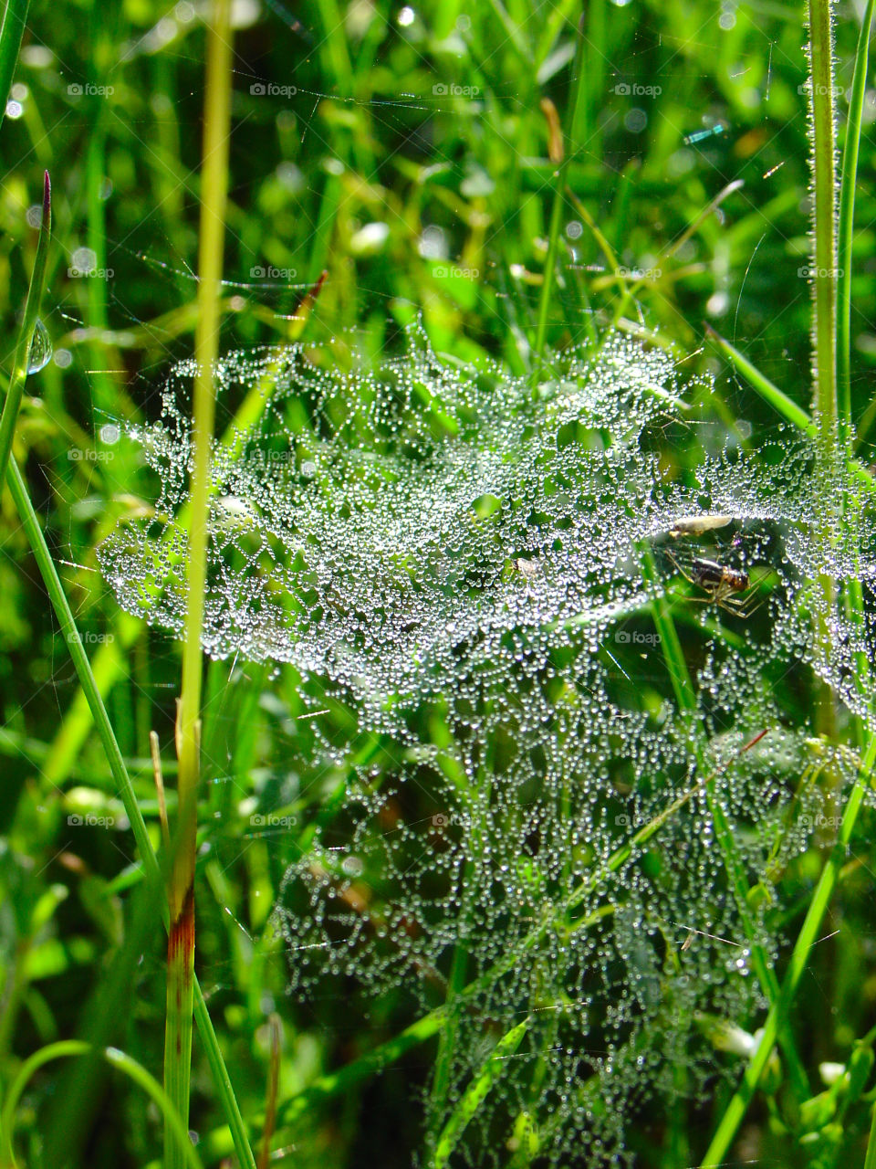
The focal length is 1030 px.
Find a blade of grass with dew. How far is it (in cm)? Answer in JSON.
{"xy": [475, 986], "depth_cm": 14.2}
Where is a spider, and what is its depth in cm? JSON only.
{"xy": [720, 584], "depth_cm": 14.5}
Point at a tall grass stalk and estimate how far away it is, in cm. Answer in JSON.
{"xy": [561, 197], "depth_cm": 15.0}
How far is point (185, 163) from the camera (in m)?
0.17
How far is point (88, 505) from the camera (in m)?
0.15
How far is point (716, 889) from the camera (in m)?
0.14
